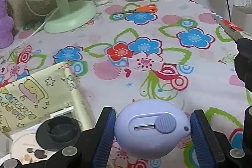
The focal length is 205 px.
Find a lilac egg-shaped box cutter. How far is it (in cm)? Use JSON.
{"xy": [151, 132], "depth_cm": 10.9}
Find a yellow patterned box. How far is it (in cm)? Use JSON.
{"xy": [16, 97], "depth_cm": 24.4}
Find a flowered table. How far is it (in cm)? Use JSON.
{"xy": [136, 48], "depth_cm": 43.5}
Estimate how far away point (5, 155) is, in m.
0.22
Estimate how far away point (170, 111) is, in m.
0.12
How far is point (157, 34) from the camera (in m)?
0.46
